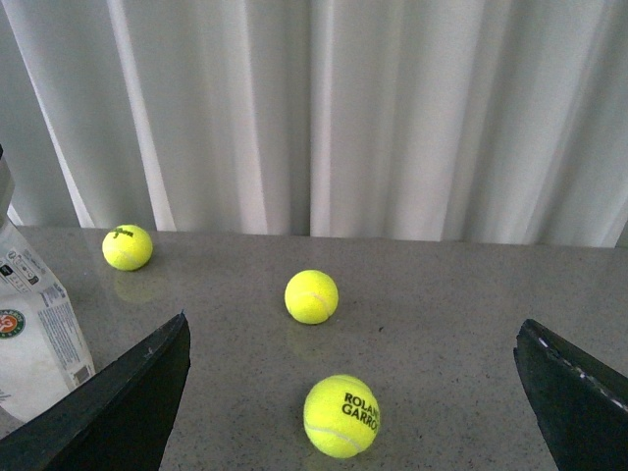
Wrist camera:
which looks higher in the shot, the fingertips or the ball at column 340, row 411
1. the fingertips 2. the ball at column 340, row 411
1
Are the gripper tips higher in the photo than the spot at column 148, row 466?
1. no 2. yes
2
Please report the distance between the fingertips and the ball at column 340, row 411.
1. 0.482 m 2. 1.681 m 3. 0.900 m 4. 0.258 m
4
